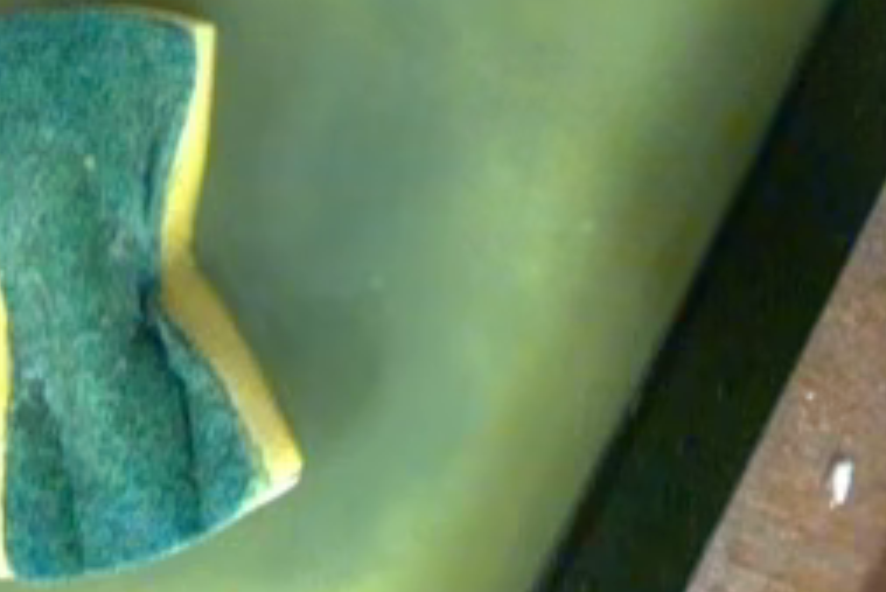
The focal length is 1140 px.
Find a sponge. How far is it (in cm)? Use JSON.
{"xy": [89, 296], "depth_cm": 18.2}
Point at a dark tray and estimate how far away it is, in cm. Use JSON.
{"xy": [779, 260], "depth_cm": 22.3}
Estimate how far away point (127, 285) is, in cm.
18.5
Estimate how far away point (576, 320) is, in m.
0.24
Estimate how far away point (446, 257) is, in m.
0.23
